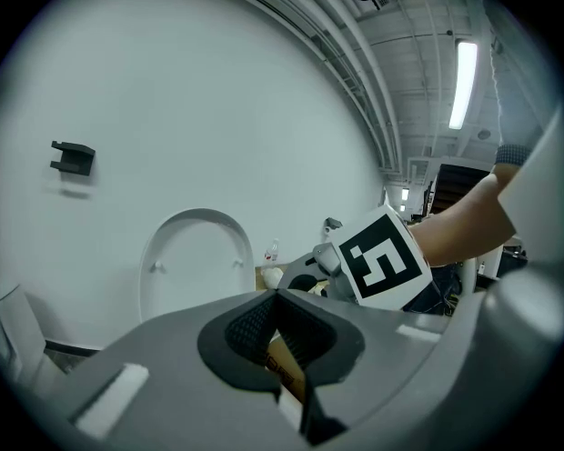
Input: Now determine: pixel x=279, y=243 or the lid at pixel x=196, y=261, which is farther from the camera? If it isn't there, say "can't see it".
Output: pixel x=279, y=243
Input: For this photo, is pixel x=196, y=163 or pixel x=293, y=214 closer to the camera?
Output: pixel x=196, y=163
